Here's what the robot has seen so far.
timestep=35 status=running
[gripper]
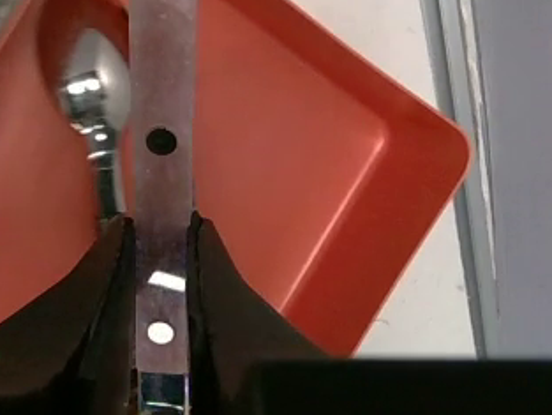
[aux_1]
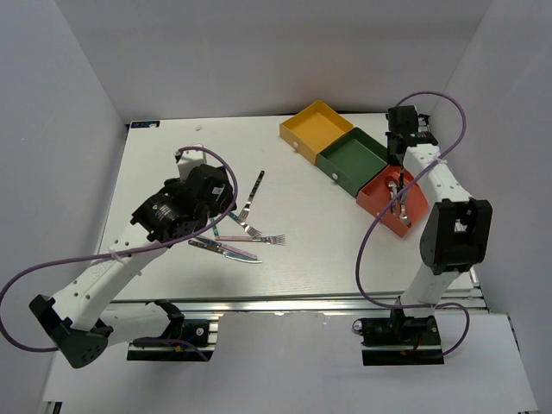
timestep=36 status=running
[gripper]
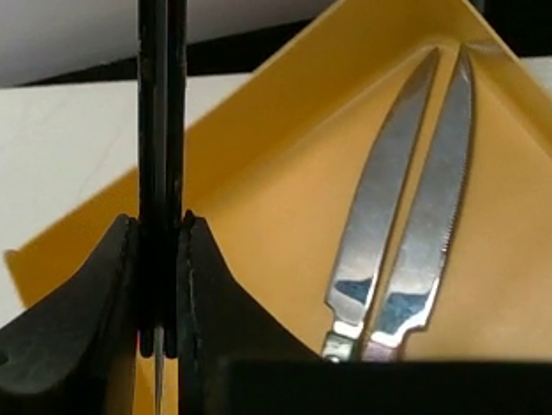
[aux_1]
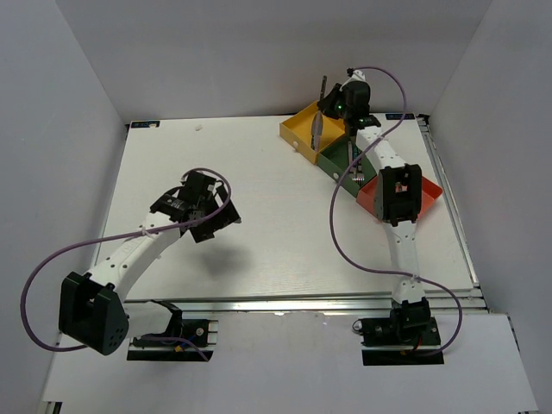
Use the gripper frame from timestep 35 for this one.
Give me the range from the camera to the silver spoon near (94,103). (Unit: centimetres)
27.2 cm
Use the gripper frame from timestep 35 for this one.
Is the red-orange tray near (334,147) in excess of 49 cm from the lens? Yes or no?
no
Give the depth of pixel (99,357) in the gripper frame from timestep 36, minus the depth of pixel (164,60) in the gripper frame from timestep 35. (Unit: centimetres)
-3.5 cm
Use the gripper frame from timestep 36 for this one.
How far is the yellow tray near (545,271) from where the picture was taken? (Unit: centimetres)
25.8 cm
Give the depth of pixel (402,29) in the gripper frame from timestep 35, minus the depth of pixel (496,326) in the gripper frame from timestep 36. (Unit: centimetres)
7.3 cm
